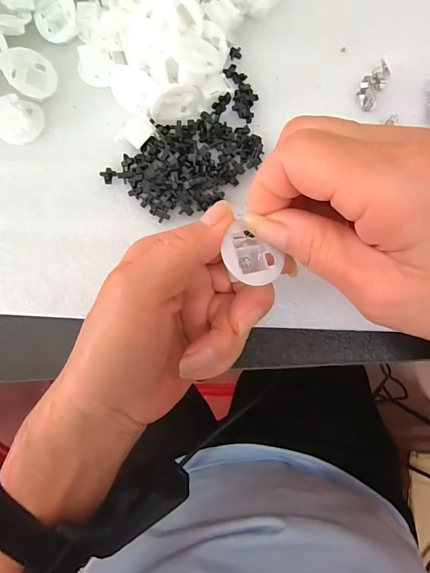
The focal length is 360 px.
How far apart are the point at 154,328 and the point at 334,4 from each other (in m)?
0.282

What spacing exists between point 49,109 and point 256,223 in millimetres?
193

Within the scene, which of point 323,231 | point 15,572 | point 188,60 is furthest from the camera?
point 188,60

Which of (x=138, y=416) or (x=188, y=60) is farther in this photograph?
(x=188, y=60)

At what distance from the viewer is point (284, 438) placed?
0.374 meters

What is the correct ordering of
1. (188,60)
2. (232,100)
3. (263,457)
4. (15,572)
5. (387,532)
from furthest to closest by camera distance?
(263,457), (387,532), (232,100), (188,60), (15,572)

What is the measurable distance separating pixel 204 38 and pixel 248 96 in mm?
45

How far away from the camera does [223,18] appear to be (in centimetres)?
23.5

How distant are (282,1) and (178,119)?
0.126m

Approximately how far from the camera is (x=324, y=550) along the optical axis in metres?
0.260

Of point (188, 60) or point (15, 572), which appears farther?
point (188, 60)

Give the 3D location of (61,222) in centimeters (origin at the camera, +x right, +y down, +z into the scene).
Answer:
(-10.0, -4.2, 23.7)

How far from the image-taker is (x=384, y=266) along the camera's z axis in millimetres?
125

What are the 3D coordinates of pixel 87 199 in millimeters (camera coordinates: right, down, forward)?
(-84, -58, 239)

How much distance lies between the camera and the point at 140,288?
15.2 cm

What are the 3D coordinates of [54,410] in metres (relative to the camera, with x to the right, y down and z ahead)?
(-0.073, 0.056, 0.167)

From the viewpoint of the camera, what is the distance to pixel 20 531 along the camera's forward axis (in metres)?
0.176

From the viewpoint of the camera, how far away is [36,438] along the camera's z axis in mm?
168

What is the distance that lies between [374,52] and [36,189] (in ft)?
0.846

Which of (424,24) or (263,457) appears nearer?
(424,24)

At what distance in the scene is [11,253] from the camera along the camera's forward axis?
237 millimetres

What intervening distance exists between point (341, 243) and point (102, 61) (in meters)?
0.219

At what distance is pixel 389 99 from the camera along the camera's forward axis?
9.72 inches
